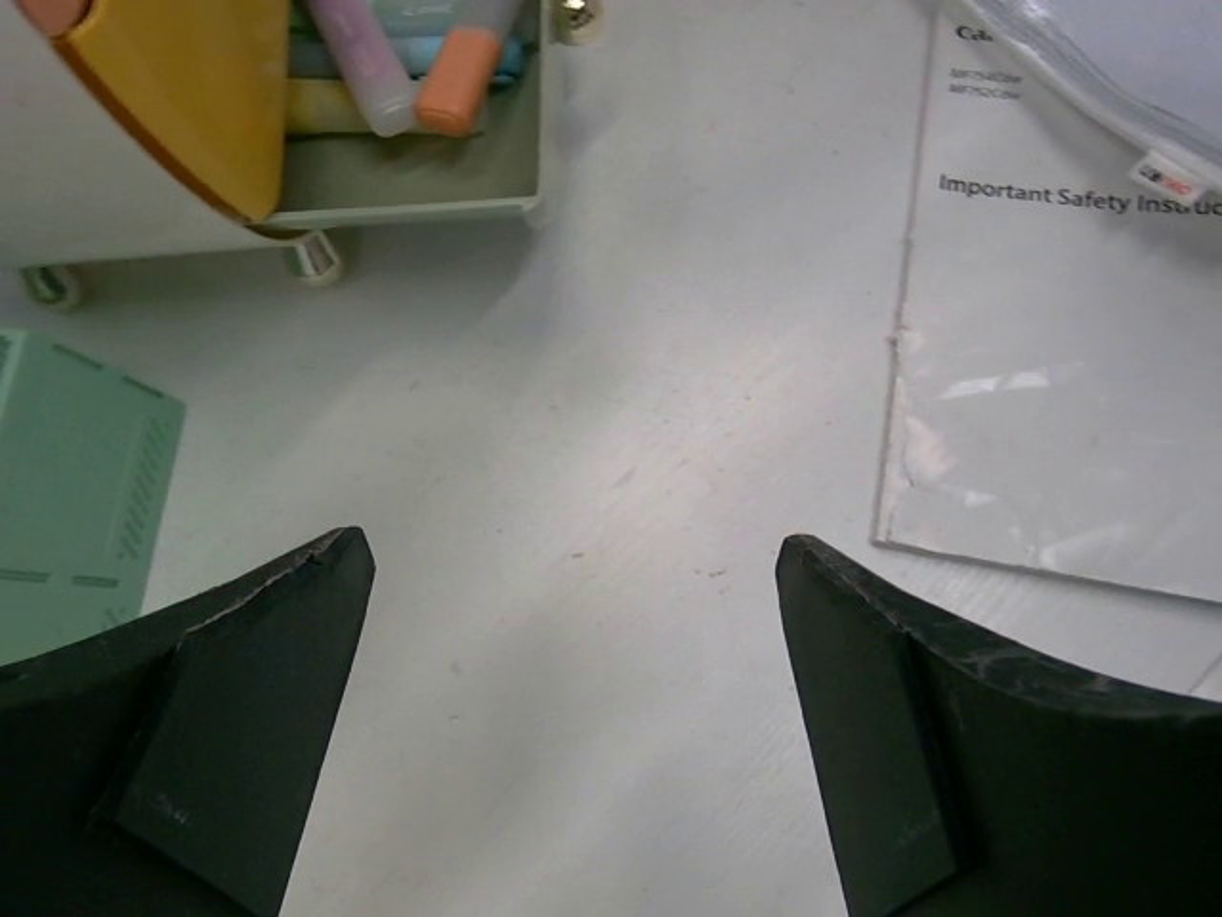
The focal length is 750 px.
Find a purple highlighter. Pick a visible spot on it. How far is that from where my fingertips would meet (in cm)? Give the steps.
Where the fingertips would meet: pixel (569, 550), depth ~ 14.9 cm
Purple highlighter: pixel (363, 52), depth ~ 30.0 cm
Forward = object depth - fingertip depth = 30.0 - 14.9 = 15.1 cm
Right of the fingertips ~ -8.9 cm
Down from the fingertips ~ -18.3 cm
Total distance = sqrt(forward**2 + right**2 + down**2) = sqrt(15.1**2 + (-8.9)**2 + (-18.3)**2) = 25.3 cm
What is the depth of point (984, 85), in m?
0.33
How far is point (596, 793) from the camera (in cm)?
28.7
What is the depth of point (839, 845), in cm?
11.4
